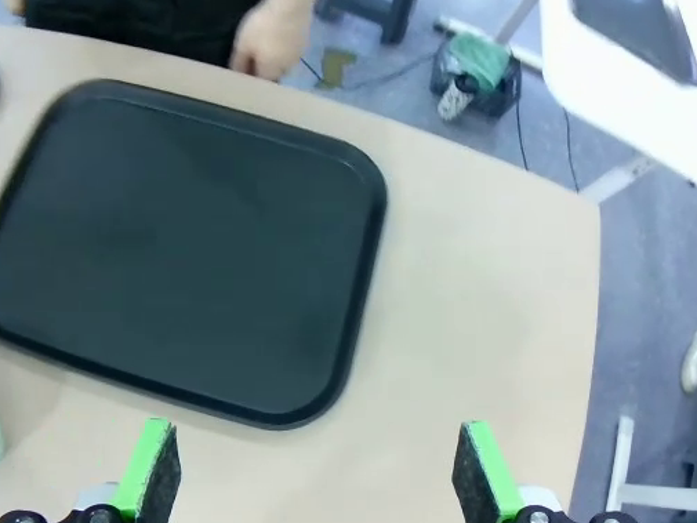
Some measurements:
Measured from the camera, is the spot at (532, 72) farther than the spot at (210, 220)? -> yes
